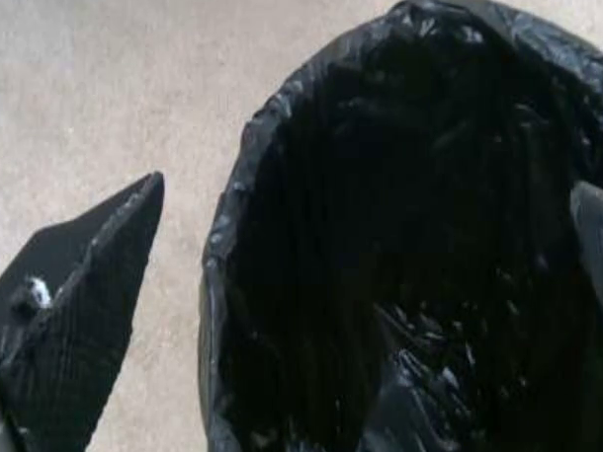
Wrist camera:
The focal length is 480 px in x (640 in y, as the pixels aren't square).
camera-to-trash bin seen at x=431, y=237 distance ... 34.7 cm
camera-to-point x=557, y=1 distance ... 66.6 cm
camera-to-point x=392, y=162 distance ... 30.3 cm
